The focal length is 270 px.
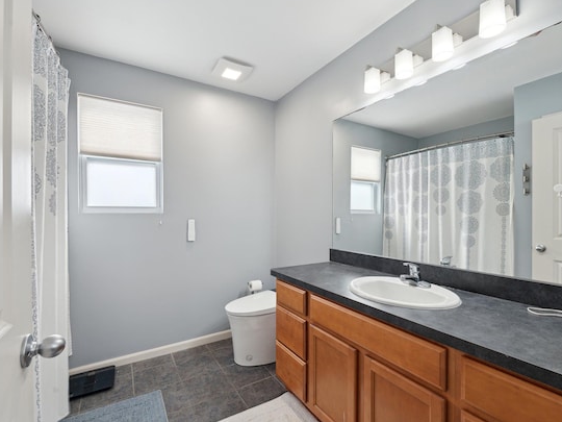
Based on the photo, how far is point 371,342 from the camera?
1.20 m

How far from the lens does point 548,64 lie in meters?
1.15

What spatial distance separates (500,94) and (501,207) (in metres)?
0.55

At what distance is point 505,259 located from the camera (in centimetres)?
127

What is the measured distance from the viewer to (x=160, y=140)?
2485 millimetres

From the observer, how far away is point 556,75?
3.70ft

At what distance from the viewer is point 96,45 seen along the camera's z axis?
82.0 inches

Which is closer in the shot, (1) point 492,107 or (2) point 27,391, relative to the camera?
(2) point 27,391

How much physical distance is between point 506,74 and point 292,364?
77.3 inches

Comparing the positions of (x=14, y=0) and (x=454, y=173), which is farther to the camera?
(x=454, y=173)

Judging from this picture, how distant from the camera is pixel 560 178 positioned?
1105mm

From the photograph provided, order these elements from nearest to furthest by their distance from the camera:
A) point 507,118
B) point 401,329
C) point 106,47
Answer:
1. point 401,329
2. point 507,118
3. point 106,47

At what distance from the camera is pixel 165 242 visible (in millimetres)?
2492

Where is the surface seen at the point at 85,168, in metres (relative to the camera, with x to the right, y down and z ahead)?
(-1.57, -0.34, 2.24)

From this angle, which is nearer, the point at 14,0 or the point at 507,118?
the point at 14,0

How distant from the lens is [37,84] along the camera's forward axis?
1404mm

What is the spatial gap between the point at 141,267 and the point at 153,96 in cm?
150

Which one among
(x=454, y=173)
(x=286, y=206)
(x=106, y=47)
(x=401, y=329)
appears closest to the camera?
(x=401, y=329)

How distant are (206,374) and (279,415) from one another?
73 cm

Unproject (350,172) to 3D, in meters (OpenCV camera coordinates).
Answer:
(0.55, -0.30, 2.15)

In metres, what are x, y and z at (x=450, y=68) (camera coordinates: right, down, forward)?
(0.93, -0.78, 1.49)

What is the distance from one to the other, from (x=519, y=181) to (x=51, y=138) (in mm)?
2458

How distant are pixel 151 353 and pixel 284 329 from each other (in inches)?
53.2
